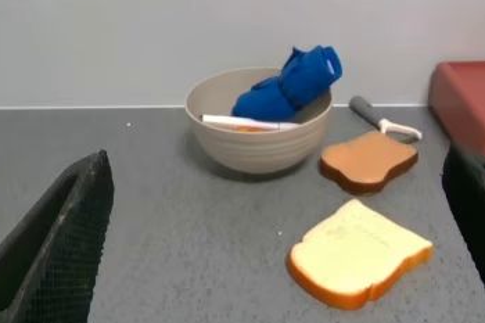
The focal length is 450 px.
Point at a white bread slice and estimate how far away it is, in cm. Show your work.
Pixel: (356, 251)
Endpoints: (329, 218), (386, 292)
Size in pixels = √((386 - 329)² + (292 - 218)²) = 93 px
Actual size ≈ 10.3 cm
Depth = focal length × actual size / size in pixels = 450 × 10.3 / 93 = 49.8 cm
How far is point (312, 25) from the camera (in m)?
0.702
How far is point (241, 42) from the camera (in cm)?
72.6
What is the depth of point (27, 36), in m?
0.751
